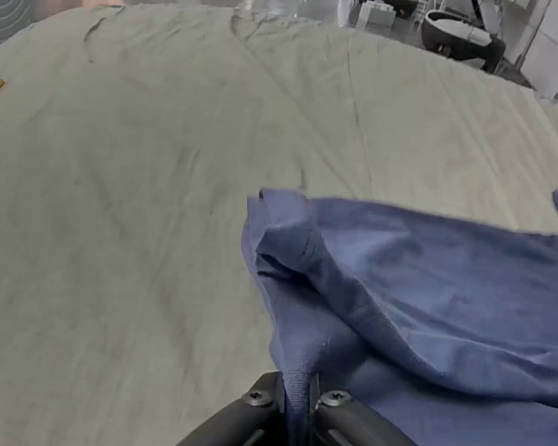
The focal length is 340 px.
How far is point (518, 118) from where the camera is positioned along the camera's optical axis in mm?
625

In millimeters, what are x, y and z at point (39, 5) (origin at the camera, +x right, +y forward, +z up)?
(-2890, 2795, 2595)

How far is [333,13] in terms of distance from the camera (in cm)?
290.4

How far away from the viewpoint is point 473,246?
31.3cm

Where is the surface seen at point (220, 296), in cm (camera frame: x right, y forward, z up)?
(-4.6, 25.7, -5.7)

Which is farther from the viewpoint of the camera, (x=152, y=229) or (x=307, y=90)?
(x=307, y=90)

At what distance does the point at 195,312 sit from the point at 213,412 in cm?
7.7

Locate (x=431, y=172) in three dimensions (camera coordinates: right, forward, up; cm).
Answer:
(20.0, 40.9, 6.7)

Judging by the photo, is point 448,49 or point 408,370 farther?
point 448,49

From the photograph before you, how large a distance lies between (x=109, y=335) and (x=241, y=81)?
410 mm

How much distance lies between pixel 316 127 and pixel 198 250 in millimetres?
243

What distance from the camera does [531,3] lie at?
91.49 inches

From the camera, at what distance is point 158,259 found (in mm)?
270

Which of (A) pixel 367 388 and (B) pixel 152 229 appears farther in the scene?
(B) pixel 152 229

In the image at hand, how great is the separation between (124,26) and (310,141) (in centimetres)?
58.7

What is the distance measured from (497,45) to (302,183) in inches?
112.42

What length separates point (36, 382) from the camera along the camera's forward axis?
0.606 feet

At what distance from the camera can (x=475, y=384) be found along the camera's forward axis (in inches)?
7.75

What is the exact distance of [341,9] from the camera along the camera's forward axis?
303.6 cm

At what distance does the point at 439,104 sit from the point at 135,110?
524 millimetres

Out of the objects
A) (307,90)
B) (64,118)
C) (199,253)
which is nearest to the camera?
(199,253)

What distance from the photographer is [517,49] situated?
2.64 m

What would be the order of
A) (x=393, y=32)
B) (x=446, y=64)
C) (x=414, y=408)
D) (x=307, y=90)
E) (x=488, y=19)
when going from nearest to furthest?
(x=414, y=408), (x=307, y=90), (x=446, y=64), (x=488, y=19), (x=393, y=32)
